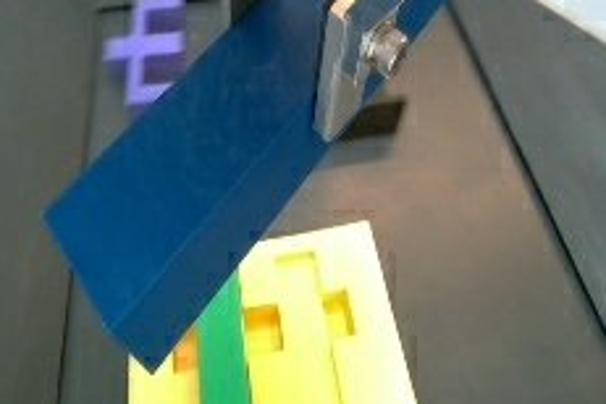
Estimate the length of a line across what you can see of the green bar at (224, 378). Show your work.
Actual size ≈ 3.6 cm
Endpoints: (201, 380), (248, 377)
Apparent size = sqrt((248 - 201)^2 + (380 - 377)^2) = 47 px
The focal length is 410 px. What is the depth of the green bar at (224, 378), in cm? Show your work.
Depth = focal length * actual size / apparent size = 410 * 3.6 / 47 = 31.4 cm
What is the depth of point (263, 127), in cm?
14.4
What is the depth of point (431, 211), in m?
0.47
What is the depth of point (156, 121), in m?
0.14
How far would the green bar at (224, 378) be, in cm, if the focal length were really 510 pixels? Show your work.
Depth = focal length * actual size / apparent size = 510 * 3.6 / 47 = 39.1 cm
